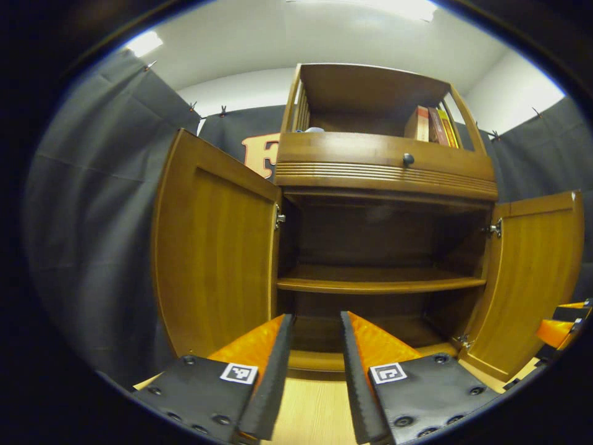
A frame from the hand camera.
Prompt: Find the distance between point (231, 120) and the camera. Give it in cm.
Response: Approximately 107.8 cm.

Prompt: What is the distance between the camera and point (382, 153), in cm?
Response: It's roughly 39.1 cm from the lens.

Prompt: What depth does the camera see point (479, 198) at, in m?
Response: It's about 0.321 m away.

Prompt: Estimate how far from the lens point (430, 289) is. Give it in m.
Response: 0.347 m, roughly.

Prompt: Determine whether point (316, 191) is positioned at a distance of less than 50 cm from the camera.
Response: Yes.

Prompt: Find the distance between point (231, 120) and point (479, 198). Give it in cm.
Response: My estimate is 133.5 cm.

